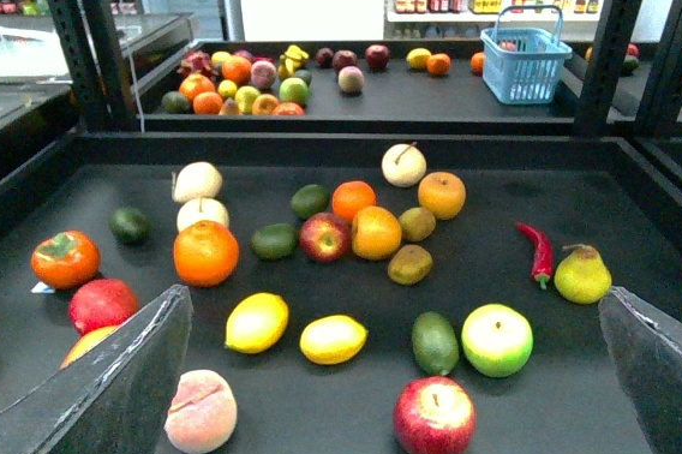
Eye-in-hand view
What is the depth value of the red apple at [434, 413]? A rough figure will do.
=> about 18 in
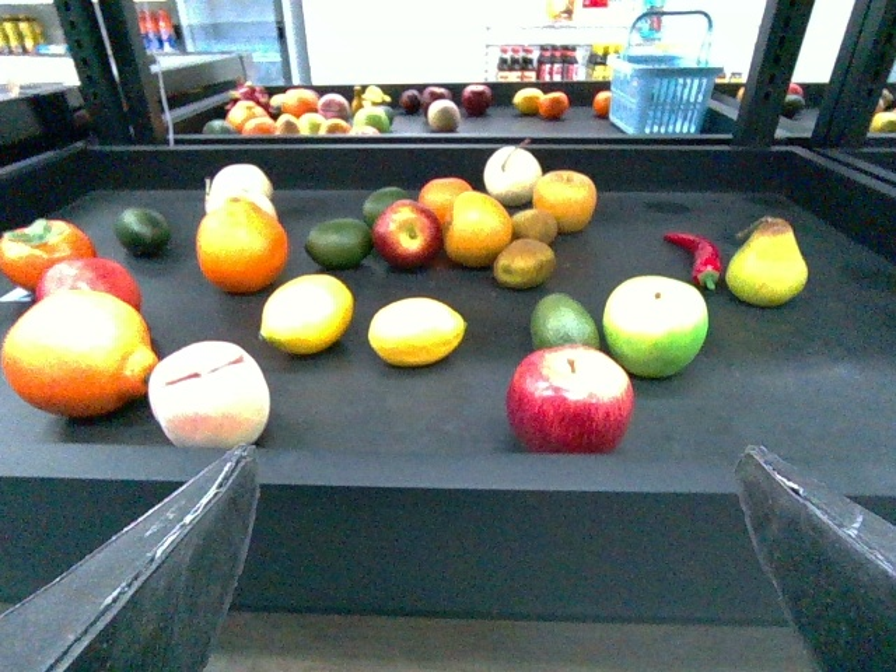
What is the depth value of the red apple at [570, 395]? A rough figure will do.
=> about 14 in
